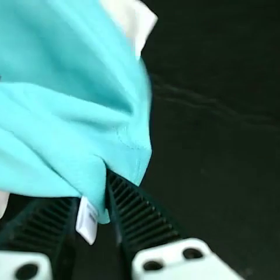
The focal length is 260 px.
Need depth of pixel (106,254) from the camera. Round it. 22cm
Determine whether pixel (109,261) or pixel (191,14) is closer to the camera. pixel (191,14)
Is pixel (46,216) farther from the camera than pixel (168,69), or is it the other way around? pixel (168,69)
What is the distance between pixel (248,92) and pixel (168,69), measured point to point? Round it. 5cm
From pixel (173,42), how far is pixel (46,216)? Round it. 13cm
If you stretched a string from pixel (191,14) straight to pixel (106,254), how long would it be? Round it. 19cm
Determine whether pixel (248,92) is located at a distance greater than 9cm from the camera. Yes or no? yes
